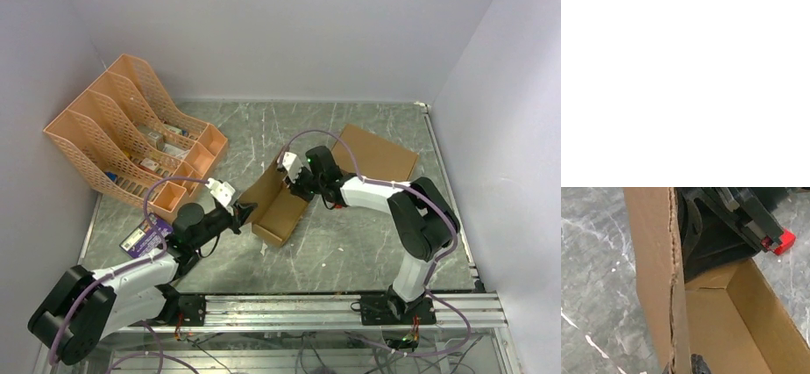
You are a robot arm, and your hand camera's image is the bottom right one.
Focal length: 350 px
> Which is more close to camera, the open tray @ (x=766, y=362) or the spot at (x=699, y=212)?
spot at (x=699, y=212)
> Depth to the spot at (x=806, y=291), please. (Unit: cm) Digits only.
36.2
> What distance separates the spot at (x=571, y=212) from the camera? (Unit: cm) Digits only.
40.9
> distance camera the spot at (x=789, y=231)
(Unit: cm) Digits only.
40.1
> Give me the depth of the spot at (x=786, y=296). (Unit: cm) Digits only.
35.4
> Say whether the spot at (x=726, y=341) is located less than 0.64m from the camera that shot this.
yes
